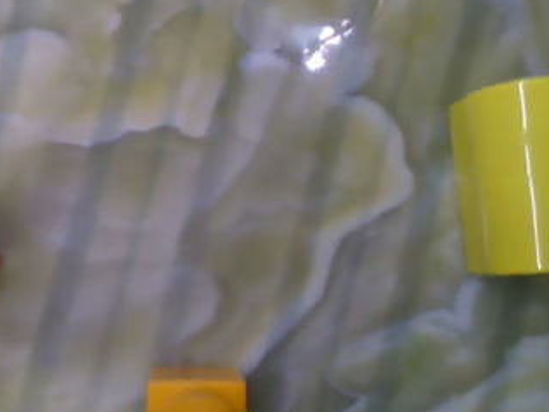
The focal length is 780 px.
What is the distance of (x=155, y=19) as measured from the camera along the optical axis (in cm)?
31.6

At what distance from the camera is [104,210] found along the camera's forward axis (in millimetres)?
309

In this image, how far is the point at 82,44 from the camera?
31.2cm

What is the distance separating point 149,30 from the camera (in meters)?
0.316
